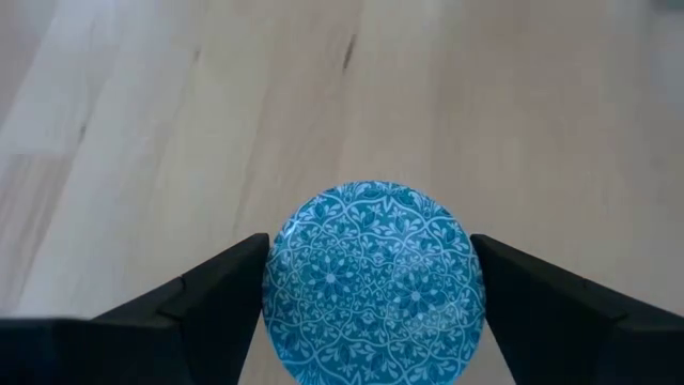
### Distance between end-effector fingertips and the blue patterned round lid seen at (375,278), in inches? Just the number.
0.6

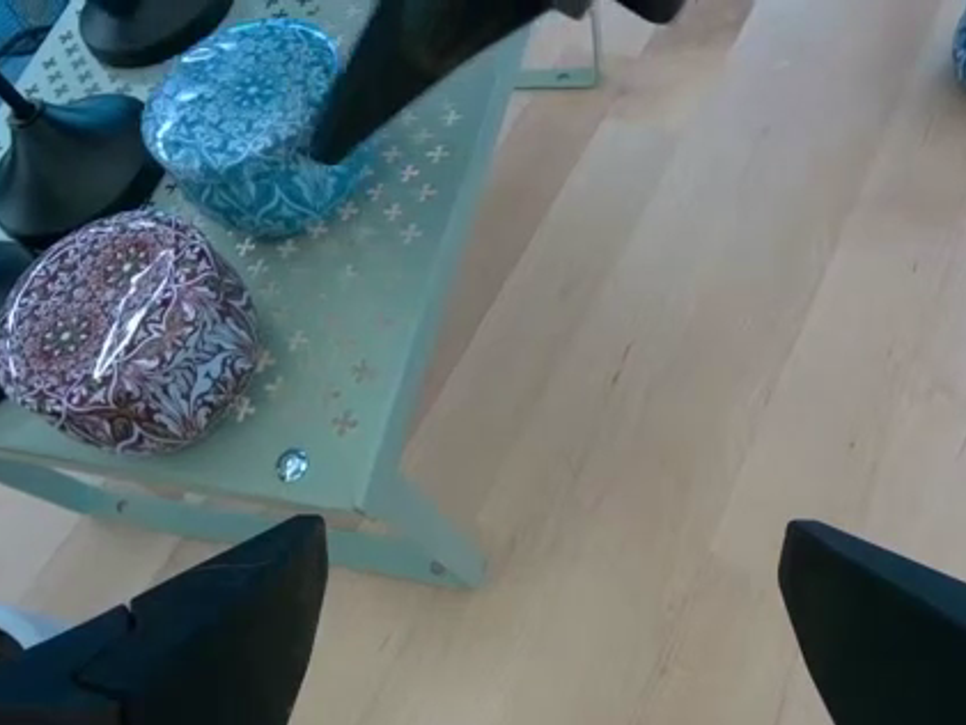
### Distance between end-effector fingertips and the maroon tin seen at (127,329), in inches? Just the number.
4.9

